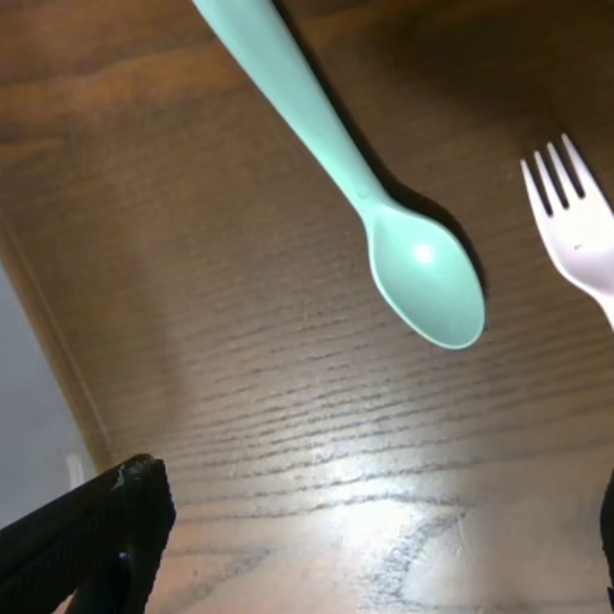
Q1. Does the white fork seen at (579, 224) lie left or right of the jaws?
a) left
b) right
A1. b

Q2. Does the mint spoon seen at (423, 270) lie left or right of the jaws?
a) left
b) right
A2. b

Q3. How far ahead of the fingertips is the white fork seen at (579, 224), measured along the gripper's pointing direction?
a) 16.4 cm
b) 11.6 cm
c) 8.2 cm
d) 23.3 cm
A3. b

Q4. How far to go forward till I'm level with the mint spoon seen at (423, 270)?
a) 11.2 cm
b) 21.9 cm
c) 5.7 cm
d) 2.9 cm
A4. a

